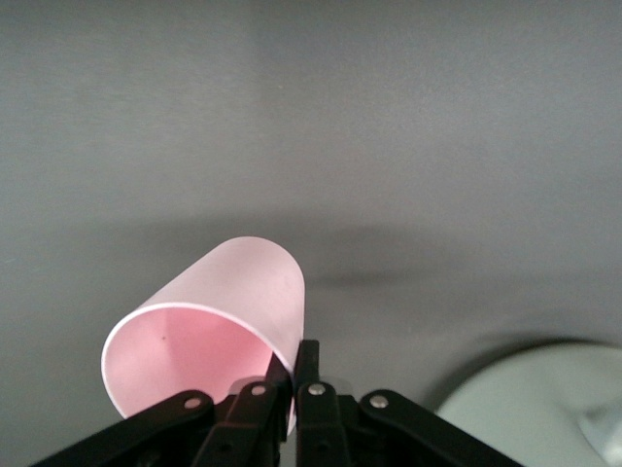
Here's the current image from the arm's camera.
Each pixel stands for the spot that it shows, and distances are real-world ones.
distance from point (224,313) to point (114,89) is roughly 22.0 cm
Between point (224,313) and point (482,301), the nearer to the camera turns out to be point (224,313).
Point (584,163) is more remote from the camera than point (264,367) by 4.2 cm.
The actual distance between point (264,367) and point (482,301) is close to 18.0 cm.
Measured from the camera, point (387,85) is 26.1 cm away.
In camera coordinates, point (114,89) has a depth of 27.4 cm.
